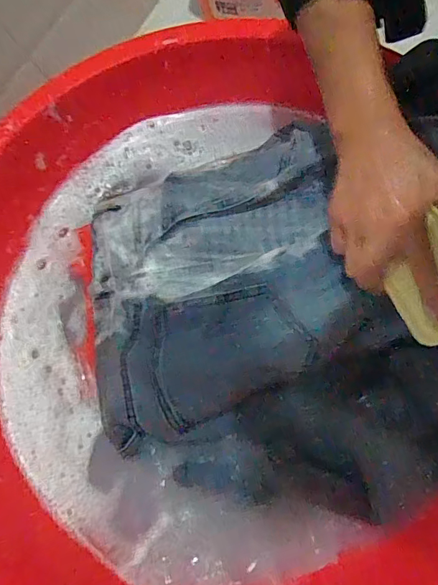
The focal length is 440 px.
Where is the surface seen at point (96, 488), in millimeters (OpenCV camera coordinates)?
(-124, 205, 504)

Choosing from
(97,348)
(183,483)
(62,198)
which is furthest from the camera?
(62,198)

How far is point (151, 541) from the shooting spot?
47.0 cm

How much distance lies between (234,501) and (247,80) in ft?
1.592

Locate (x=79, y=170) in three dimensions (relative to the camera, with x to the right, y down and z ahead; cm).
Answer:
(-17.8, -16.3, 59.5)

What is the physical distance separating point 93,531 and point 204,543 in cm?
12.1

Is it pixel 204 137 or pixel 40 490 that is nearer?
pixel 40 490

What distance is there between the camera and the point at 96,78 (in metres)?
0.509

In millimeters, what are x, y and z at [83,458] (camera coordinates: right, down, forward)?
(-142, 176, 514)

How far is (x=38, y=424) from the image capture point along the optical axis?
1.758 ft

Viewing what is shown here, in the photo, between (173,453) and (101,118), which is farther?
(101,118)

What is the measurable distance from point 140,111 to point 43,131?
0.119 metres

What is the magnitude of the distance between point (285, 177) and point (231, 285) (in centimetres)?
11.5

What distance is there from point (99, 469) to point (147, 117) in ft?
1.399

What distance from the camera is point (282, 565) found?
0.438 metres

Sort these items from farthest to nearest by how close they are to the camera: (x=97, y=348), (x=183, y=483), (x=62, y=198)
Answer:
(x=62, y=198) > (x=97, y=348) > (x=183, y=483)

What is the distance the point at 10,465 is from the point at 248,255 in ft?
1.134

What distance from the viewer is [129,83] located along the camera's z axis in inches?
20.74

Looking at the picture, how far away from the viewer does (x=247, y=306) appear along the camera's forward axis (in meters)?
0.409

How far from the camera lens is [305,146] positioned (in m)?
0.404

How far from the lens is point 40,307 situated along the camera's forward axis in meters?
0.566

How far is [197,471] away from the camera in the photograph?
476 millimetres
